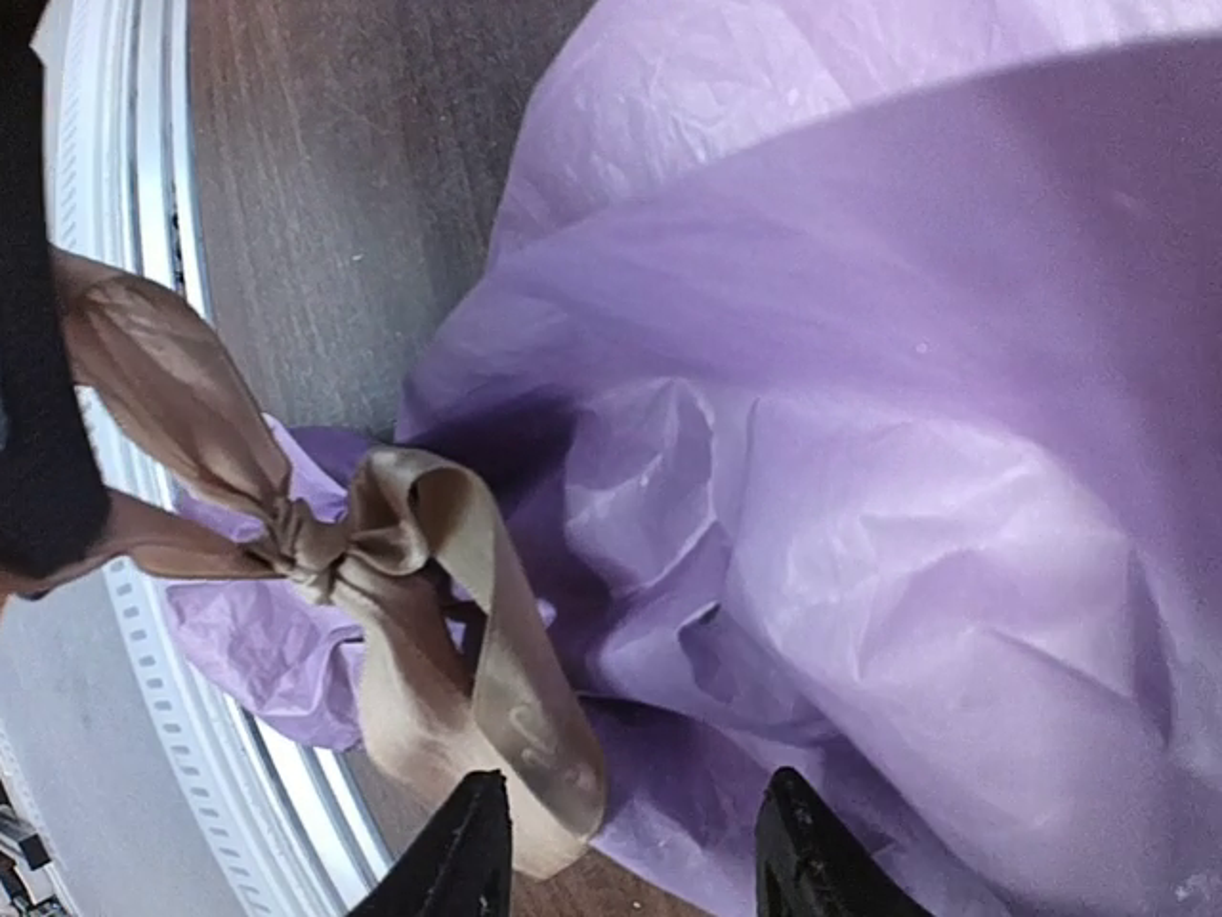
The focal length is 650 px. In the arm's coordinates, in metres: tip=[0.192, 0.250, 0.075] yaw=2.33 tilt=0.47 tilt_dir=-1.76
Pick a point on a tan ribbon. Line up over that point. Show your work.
Tan ribbon: at (440, 721)
Spot straight below the gripper: (634, 795)
Error right in the image ≈ -0.034 m
Error up in the image ≈ 0.010 m
Image right, in the arm's axes = (cos(yaw), sin(yaw)) = (cos(2.33), sin(2.33)) = (-0.688, 0.725)
Image up, in the arm's axes = (-sin(yaw), cos(yaw)) = (-0.725, -0.688)
Move = error right × image right + error up × image up = -0.034 × (-0.688, 0.725) + 0.010 × (-0.725, -0.688) = (0.016, -0.032) m
Target = tip + move = (0.192, 0.250) + (0.016, -0.032) = (0.208, 0.218) m
Distance to move = √(0.016² + (-0.032)²) = 0.036 m
Lined up before the move (within 0.02 m)? 0.036 ≥ 0.02, so no
